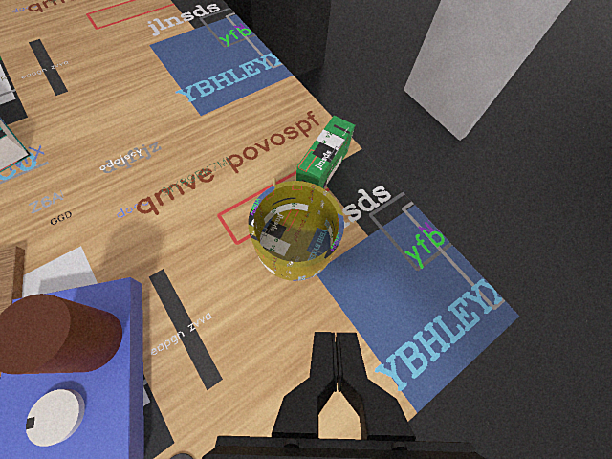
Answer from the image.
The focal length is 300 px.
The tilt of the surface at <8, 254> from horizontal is 0 degrees.
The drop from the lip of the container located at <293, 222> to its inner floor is 42mm.
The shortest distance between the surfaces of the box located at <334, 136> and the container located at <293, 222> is 13mm.
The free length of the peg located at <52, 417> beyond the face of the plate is 7mm.
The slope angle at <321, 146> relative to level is 0 degrees.
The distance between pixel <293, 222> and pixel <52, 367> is 205mm.
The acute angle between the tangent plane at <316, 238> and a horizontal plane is 0 degrees.
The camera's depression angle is 65 degrees.
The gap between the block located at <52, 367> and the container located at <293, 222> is 106mm.
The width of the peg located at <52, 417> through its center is 33mm.
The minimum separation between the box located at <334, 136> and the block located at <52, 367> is 174mm.
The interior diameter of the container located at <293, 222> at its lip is 72mm.
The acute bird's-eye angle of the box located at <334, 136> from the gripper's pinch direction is 61 degrees.
